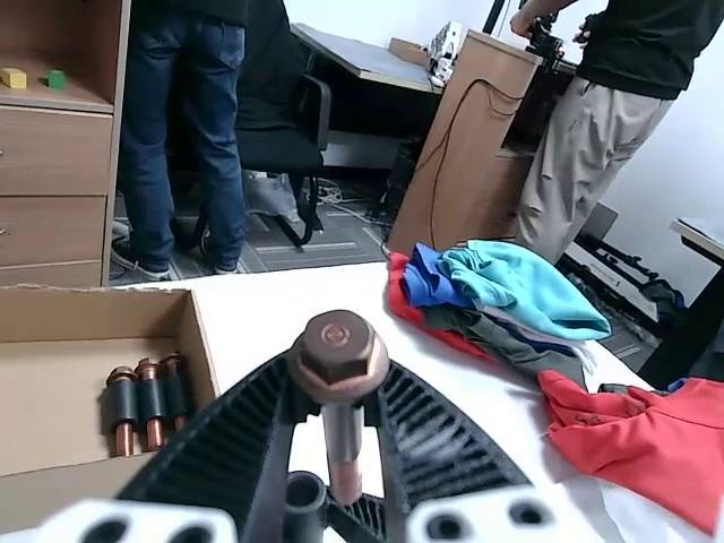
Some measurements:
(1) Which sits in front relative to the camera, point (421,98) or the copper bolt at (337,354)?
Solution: the copper bolt at (337,354)
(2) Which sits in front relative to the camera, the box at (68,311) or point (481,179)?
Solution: the box at (68,311)
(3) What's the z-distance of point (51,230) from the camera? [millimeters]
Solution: 1131 mm
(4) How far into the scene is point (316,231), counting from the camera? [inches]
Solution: 88.8 in
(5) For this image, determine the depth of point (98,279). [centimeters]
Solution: 126.7 cm
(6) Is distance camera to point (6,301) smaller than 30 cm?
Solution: no
